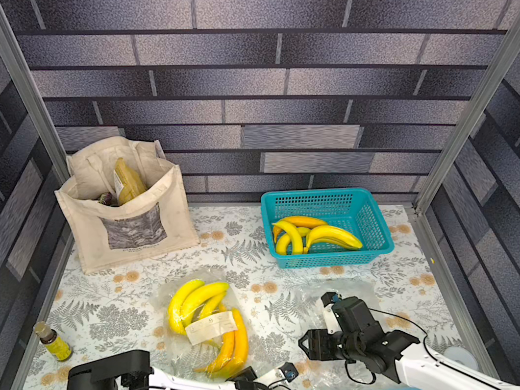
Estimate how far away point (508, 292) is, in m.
0.871
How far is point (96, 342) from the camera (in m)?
0.927
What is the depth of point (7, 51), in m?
0.842
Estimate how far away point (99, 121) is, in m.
1.028
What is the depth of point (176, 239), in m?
1.083
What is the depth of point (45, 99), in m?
0.968
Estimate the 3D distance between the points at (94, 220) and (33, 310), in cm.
33.9
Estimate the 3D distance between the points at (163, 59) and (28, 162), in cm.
45.8
